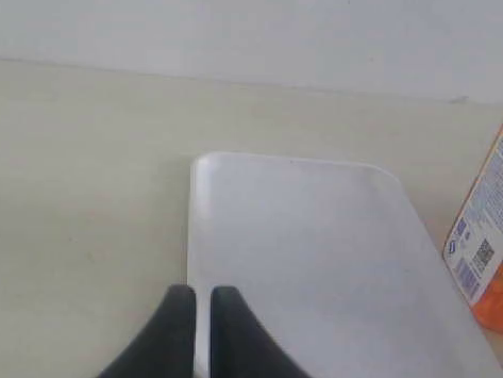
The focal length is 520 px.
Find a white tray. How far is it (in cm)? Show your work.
Location: (323, 244)
Opposite edges: (189, 269), (458, 291)
Size in pixels = sqrt((458 - 189)^2 + (291 - 269)^2) = 270 px
Actual size ≈ 20.0 cm
Distance = focal length * actual size / size in pixels = 520 * 20.0 / 270 = 38.5 cm
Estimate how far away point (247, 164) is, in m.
0.51
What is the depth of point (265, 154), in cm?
54.0
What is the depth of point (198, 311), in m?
0.10
